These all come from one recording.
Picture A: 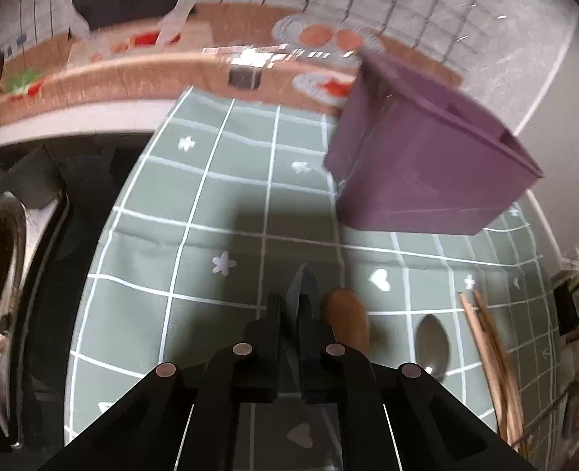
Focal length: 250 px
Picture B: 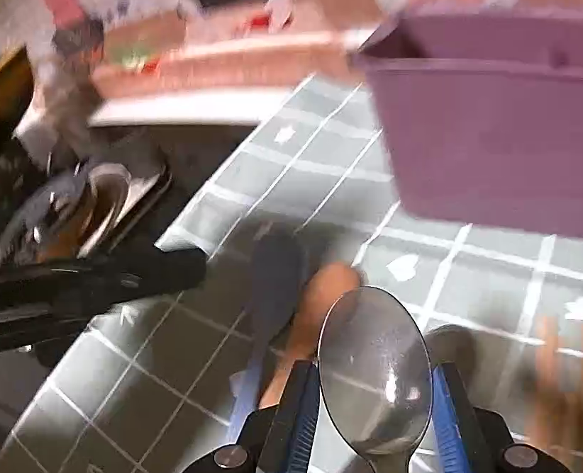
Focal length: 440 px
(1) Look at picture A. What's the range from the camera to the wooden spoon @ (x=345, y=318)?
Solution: 13.1 centimetres
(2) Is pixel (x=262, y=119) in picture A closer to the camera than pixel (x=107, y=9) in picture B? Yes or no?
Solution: yes
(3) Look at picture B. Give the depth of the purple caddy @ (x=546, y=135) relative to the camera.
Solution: 17.3 centimetres
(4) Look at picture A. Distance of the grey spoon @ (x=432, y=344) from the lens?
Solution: 13.7 centimetres
